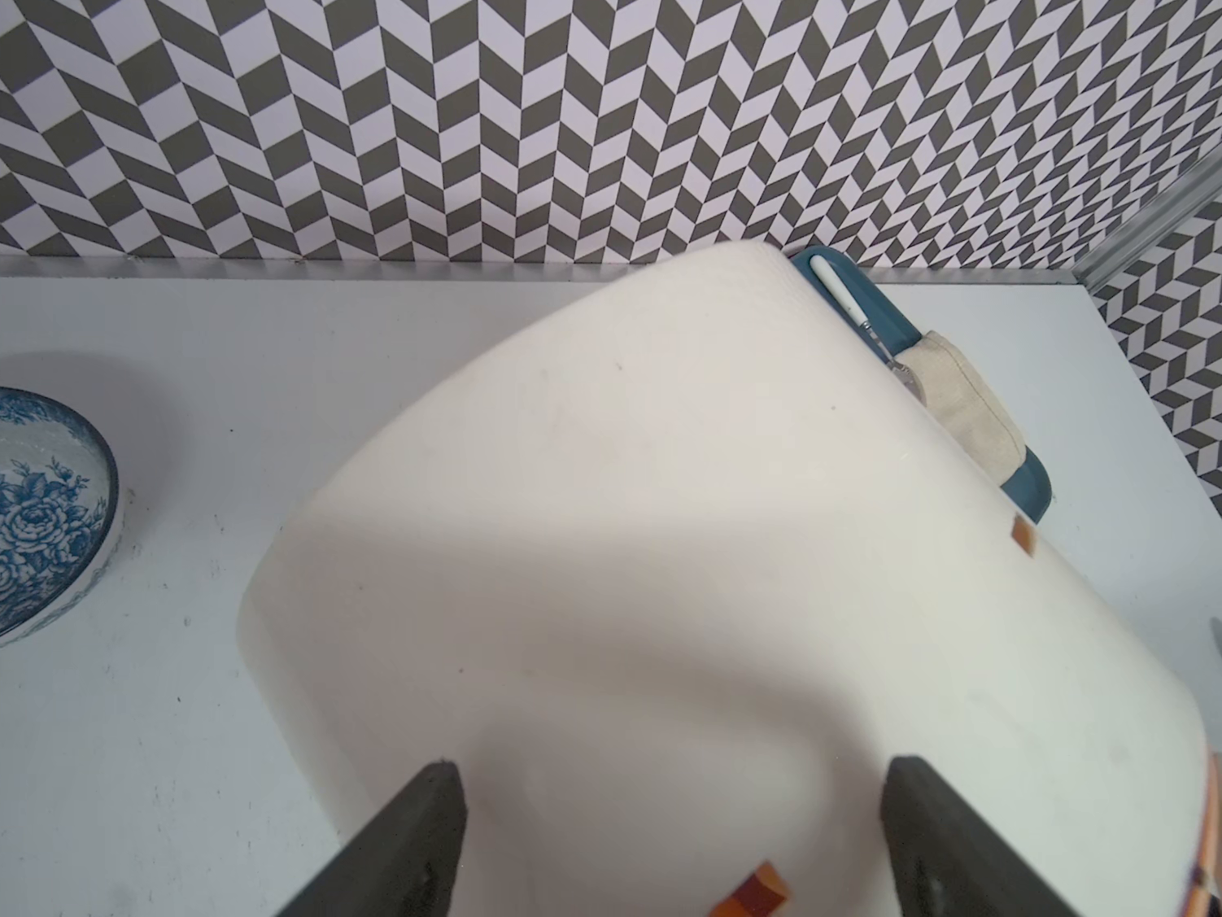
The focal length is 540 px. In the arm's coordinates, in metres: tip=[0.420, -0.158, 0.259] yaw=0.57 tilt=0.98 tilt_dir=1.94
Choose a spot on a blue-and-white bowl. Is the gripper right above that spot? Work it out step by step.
Blue-and-white bowl: pixel (10, 539)
Spot straight below the gripper: (642, 771)
Offset right in the picture ≈ -0.260 m
Offset up in the picture ≈ 0.097 m
Picture right, in the arm's axes = (cos(yaw), sin(yaw)) = (cos(0.57), sin(0.57)) = (0.842, 0.540)
Picture up, in the arm's axes = (-sin(yaw), cos(yaw)) = (-0.540, 0.842)
Move = offset right × picture right + offset up × picture up = -0.260 × (0.842, 0.540) + 0.097 × (-0.540, 0.842) = (-0.271, -0.059) m
New position = tip + move = (0.420, -0.158) + (-0.271, -0.059) = (0.149, -0.217) m
Length of the move = √((-0.271)² + (-0.059)²) = 0.277 m
Lined up (within 0.02 m)? 0.277 ≥ 0.02, so no
